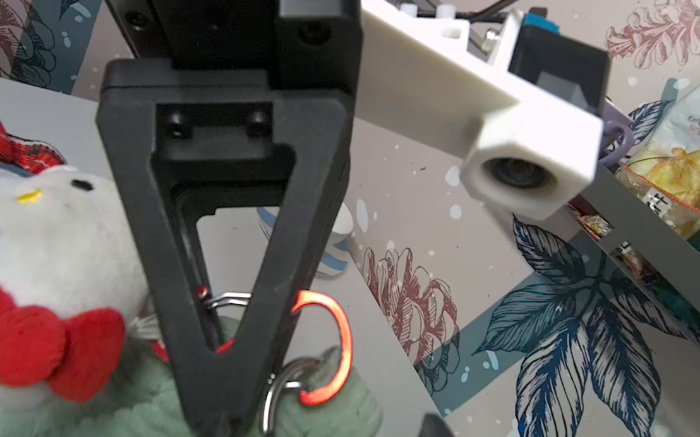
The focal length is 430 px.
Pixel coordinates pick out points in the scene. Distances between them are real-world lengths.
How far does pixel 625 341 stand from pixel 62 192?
69.6cm

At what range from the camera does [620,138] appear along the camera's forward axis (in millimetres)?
466

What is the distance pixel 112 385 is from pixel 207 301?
3.0cm

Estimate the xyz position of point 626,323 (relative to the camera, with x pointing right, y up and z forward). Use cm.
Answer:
(37.3, -13.1, 61.2)

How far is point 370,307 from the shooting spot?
76.5cm

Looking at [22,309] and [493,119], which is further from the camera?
[493,119]

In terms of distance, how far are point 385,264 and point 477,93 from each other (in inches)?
28.61

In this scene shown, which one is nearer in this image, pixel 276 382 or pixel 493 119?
pixel 276 382

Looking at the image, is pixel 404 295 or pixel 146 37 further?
pixel 404 295

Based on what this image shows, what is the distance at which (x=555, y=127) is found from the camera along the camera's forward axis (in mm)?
119

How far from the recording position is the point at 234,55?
106 mm

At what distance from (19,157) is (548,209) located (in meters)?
0.162

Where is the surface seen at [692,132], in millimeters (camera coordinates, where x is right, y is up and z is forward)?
(358, 86, 466)

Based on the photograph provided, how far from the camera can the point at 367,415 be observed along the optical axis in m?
0.107

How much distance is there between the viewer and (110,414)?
10.2 cm

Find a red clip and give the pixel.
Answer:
(331, 345)

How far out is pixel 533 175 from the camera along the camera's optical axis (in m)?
0.130

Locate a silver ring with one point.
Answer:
[271,432]

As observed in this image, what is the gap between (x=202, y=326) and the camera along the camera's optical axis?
100 mm
